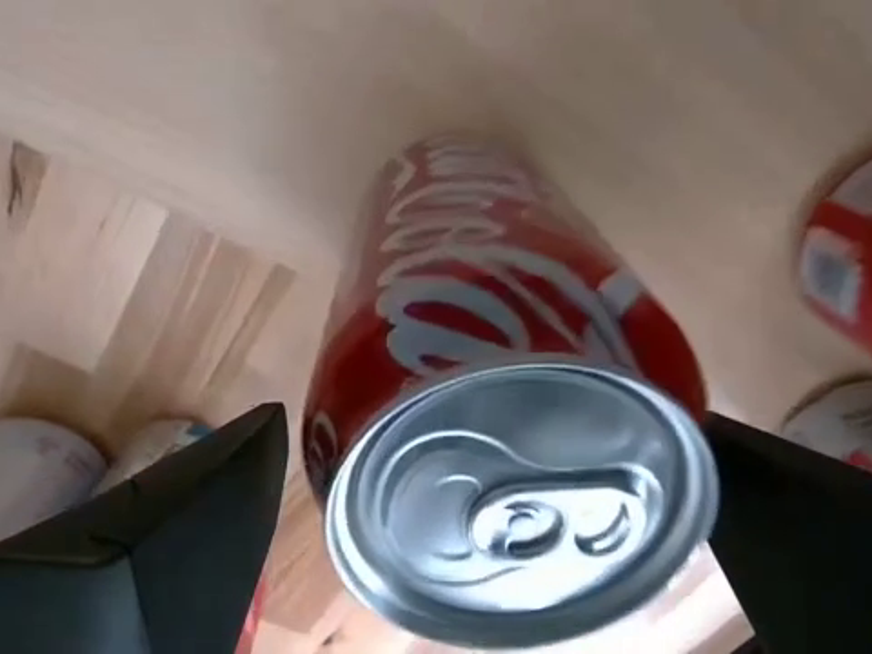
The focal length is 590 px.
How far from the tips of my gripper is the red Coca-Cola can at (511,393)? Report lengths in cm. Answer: 3.3
